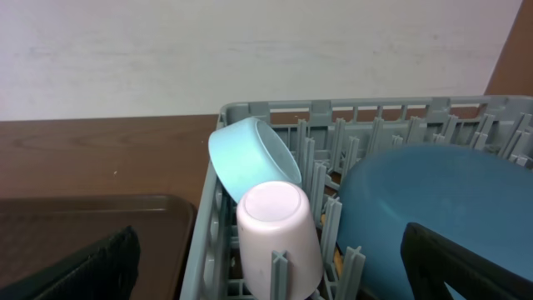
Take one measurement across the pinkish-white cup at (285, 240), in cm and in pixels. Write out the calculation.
Physical span: about 6.3 cm
Endpoints: (240, 248), (317, 235)
Span in the image = sqrt((317 - 240)^2 + (248 - 235)^2) = 78 px
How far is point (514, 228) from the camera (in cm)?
18.5
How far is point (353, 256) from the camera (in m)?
0.18
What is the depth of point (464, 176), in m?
0.23
